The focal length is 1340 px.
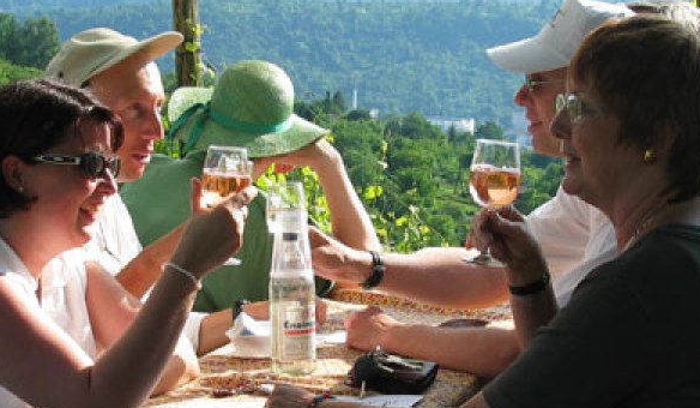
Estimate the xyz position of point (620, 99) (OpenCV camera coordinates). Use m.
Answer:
(0.41, -0.16, 2.07)

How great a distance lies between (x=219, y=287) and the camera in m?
4.17

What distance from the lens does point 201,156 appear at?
4213 millimetres

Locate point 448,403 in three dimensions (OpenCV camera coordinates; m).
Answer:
(0.18, 0.36, 2.42)

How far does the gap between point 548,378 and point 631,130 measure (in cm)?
42

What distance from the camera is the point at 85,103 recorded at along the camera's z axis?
2.52 meters

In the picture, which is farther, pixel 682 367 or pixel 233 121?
pixel 233 121

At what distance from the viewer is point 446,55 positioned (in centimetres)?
2056

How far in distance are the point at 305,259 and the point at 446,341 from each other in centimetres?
33

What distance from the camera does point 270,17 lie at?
21914mm

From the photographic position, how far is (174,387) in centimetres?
259

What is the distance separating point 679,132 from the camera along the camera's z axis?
2.08m

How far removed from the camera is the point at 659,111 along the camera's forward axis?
2.07 meters

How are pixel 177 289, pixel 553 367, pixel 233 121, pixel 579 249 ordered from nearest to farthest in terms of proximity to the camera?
pixel 553 367 < pixel 177 289 < pixel 579 249 < pixel 233 121

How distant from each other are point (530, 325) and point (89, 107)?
3.09 feet

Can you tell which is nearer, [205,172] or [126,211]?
[205,172]

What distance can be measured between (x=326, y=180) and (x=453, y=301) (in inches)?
31.8

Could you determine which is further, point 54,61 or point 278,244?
point 54,61

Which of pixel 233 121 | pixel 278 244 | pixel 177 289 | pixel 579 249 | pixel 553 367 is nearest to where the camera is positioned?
pixel 553 367

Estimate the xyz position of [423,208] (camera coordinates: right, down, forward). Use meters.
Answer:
(0.51, 0.03, 9.31)

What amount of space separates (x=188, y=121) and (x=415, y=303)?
1.17 metres

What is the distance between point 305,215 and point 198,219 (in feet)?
1.75

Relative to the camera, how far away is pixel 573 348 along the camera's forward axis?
1.91 meters
